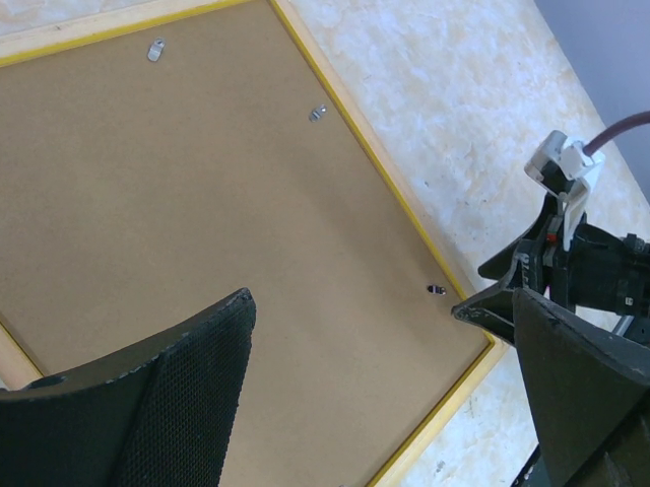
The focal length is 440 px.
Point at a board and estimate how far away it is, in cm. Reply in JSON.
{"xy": [153, 188], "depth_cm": 33.2}
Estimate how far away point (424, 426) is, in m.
0.403
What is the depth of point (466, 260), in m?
0.479
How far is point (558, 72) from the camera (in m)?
0.649
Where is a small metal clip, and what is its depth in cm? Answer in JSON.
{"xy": [156, 46], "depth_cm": 35.9}
